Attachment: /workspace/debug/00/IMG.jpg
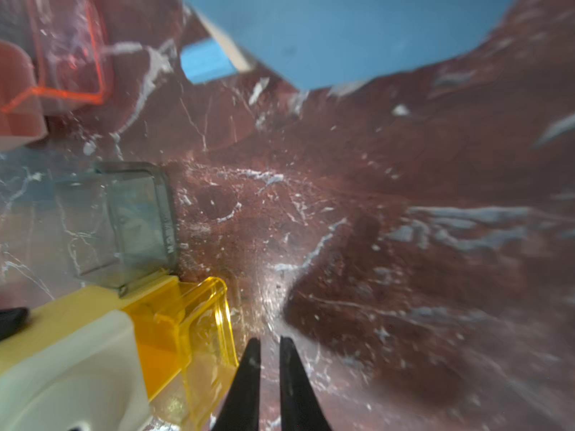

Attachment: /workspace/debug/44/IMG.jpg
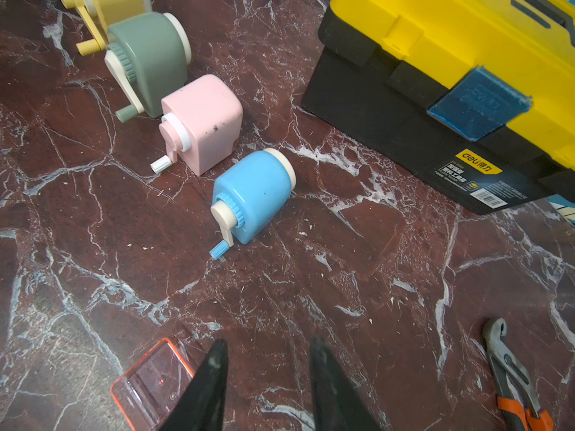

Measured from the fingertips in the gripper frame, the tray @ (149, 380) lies 107 mm to the left, 135 mm down and 68 mm forward.
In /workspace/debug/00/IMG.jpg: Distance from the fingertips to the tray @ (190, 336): 37 mm.
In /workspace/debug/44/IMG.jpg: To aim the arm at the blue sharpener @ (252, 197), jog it 15 mm to the left and 6 mm up.
